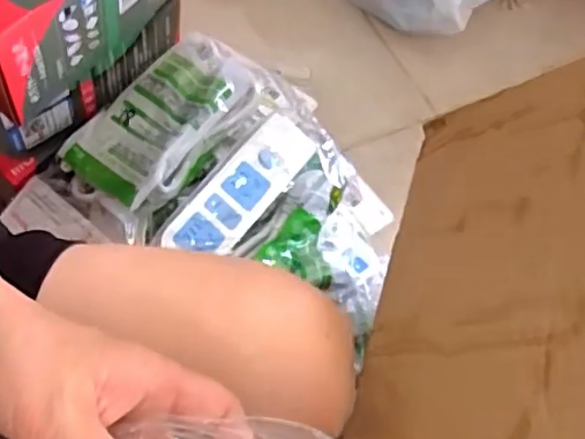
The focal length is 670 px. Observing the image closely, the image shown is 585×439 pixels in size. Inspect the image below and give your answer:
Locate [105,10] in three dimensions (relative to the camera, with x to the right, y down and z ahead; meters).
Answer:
(-0.145, -0.162, 0.492)

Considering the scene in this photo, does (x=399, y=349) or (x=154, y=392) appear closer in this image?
(x=154, y=392)

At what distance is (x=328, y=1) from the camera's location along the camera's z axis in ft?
3.439

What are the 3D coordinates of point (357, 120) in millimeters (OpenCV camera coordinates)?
(85, -140, 960)

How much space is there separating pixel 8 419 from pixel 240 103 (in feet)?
1.360

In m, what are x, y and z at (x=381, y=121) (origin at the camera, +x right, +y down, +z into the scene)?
(0.118, -0.140, 0.974)

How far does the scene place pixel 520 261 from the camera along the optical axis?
440 millimetres

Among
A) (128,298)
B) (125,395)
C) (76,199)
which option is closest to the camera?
(125,395)

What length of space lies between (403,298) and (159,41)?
323 millimetres

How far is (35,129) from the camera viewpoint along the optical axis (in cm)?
58.8

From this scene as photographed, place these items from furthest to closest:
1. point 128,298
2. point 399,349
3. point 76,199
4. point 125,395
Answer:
1. point 76,199
2. point 399,349
3. point 128,298
4. point 125,395

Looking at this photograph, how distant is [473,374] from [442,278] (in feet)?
0.265

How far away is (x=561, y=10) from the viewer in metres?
1.121

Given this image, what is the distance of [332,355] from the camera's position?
383 millimetres

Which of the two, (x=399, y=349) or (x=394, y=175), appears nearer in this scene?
(x=399, y=349)

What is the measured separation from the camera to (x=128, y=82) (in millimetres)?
637

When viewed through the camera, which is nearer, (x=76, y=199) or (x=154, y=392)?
(x=154, y=392)

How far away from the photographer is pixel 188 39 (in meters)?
0.632

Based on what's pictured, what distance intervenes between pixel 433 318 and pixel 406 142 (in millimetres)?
548

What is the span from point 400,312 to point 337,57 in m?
0.548

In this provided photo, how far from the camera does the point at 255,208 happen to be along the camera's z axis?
0.599 metres

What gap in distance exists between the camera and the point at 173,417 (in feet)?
0.943

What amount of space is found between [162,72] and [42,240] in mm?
251
